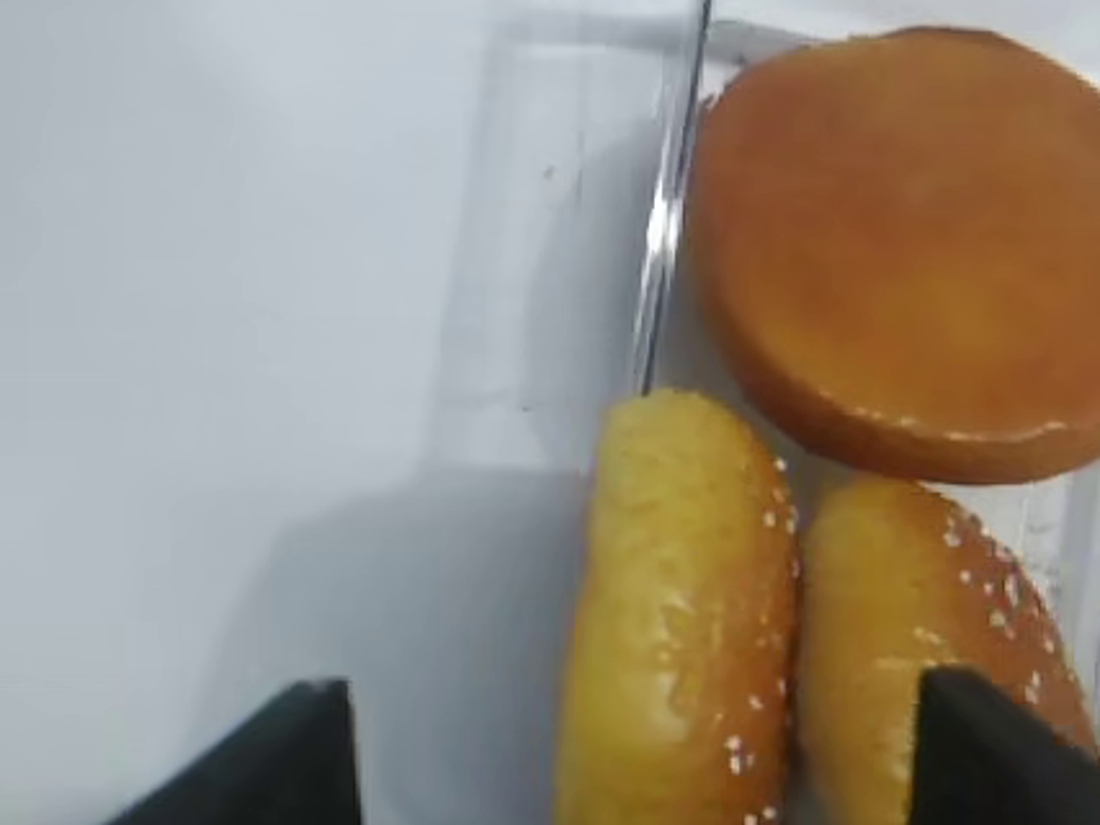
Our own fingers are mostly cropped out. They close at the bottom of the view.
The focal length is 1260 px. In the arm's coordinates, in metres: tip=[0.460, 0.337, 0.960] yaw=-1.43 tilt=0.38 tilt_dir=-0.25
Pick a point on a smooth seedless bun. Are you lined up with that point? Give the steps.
Smooth seedless bun: pixel (944, 248)
Where the gripper would land: (578, 731)
Error right in the image: about 0.071 m
Error up in the image: about 0.073 m
Image right, in the arm's axes = (cos(yaw), sin(yaw)) = (cos(-1.43), sin(-1.43)) = (0.140, -0.990)
Image up, in the arm's axes = (-sin(yaw), cos(yaw)) = (0.990, 0.140)
Move = error right * image right + error up * image up = 0.071 * (0.140, -0.990) + 0.073 * (0.990, 0.140) = (0.082, -0.060) m
Target = tip + move = (0.460, 0.337) + (0.082, -0.060) = (0.542, 0.277) m
Length of the move = sqrt(0.082^2 + (-0.060)^2) = 0.102 m
Lined up (within 0.02 m)? 0.102 >= 0.02, so no
